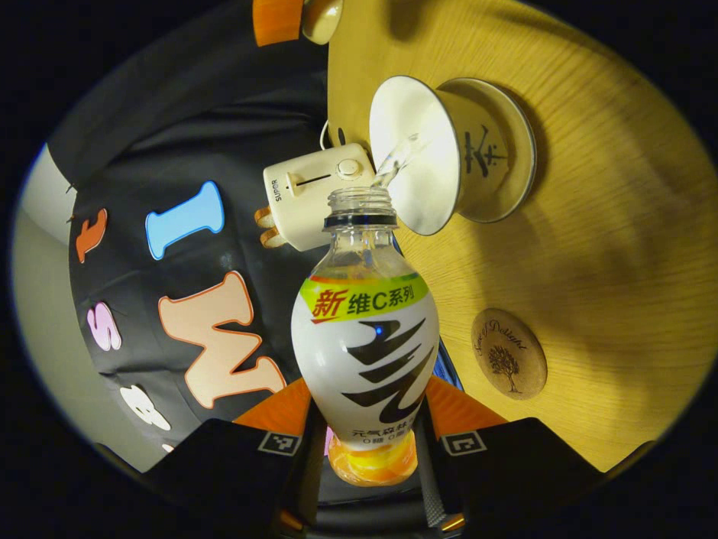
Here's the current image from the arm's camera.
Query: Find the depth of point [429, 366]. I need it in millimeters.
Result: 88 mm from the camera.
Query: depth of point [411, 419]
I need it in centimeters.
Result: Close to 9.0 cm.
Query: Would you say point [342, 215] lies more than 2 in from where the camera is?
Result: yes
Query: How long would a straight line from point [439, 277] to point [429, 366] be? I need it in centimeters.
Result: Approximately 22.7 cm.
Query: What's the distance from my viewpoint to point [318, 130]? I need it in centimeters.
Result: The depth is 67.2 cm.
